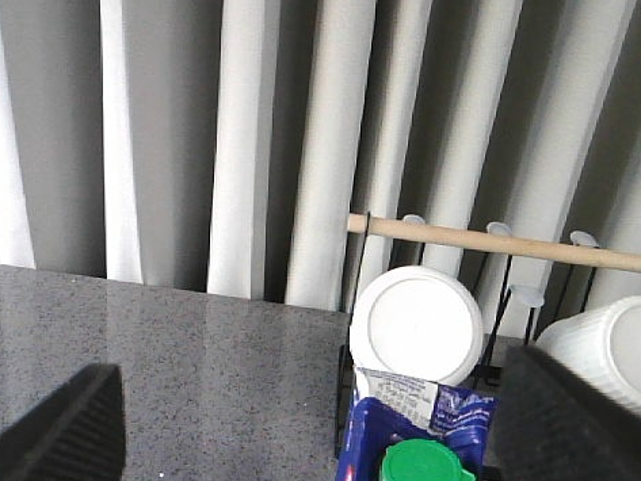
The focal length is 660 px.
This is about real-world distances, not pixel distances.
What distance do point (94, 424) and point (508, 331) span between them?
60.7 cm

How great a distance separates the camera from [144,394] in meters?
0.554

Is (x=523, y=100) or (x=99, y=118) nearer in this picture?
(x=523, y=100)

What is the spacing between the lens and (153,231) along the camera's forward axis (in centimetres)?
66.9

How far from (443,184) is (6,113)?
1.336 ft

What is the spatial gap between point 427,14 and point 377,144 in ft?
0.395

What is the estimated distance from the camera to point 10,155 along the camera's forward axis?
0.637 meters

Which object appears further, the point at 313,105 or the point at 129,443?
the point at 313,105

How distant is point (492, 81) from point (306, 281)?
0.882ft

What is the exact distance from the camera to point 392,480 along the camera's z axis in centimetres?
25.1

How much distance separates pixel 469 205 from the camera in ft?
1.991

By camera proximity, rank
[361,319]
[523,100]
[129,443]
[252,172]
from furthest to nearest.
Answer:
1. [252,172]
2. [523,100]
3. [129,443]
4. [361,319]

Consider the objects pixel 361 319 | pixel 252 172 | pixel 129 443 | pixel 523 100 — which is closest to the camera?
pixel 361 319

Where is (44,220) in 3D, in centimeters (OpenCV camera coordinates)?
(-27.9, -2.1, 67.8)

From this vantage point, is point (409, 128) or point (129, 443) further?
point (409, 128)

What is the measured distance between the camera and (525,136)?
1.940 feet

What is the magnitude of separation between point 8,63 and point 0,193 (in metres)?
0.135

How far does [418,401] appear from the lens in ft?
0.937

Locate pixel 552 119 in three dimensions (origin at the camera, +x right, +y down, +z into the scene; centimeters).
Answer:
(19.9, -10.3, 56.8)

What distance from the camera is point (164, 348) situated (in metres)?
0.610

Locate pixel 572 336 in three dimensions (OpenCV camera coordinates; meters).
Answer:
(0.175, 0.067, 0.462)

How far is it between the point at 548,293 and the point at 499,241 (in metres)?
0.167

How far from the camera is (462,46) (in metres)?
0.550
